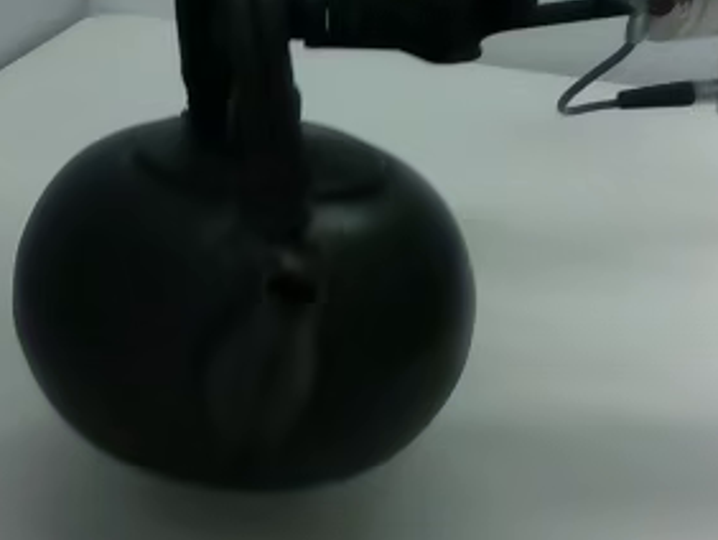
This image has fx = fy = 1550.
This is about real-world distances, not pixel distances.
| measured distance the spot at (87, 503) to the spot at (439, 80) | 45 cm |
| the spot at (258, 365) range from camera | 40 cm |
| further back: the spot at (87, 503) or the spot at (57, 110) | the spot at (57, 110) |
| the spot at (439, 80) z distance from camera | 87 cm |
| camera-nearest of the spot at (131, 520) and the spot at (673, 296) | the spot at (131, 520) |
